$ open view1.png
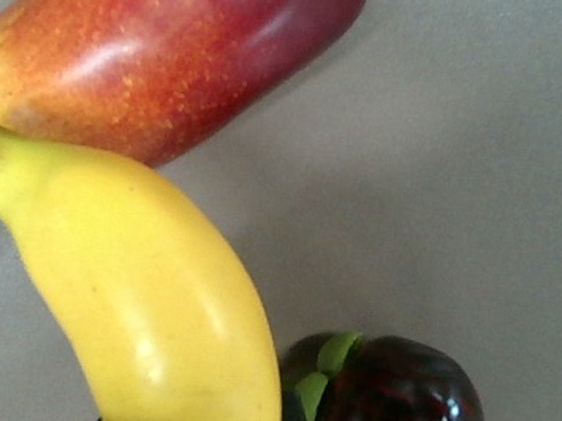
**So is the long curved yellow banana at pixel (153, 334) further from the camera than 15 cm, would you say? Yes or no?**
no

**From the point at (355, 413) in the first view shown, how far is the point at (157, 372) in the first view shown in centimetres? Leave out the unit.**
8.2

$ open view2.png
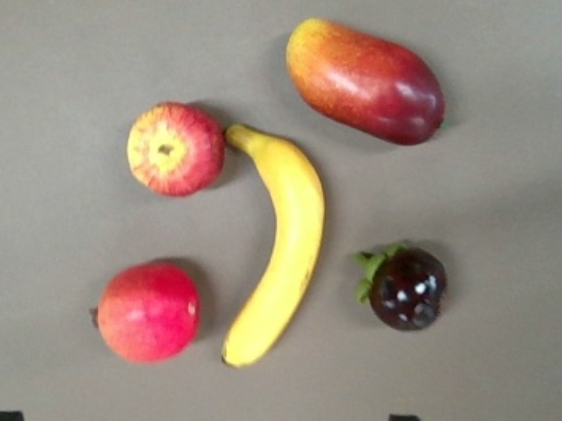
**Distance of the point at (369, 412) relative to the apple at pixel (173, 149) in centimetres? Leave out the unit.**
26.8

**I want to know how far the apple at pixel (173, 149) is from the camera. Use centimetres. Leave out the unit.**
42.9

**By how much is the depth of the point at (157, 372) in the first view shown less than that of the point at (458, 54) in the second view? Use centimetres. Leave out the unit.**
34.2

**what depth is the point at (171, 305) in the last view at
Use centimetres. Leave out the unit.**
45.4

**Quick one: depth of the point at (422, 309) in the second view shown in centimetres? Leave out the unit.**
43.9

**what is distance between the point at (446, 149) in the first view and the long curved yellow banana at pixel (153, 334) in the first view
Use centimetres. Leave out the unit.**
13.4

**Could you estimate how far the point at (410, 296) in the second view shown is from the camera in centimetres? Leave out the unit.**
43.8

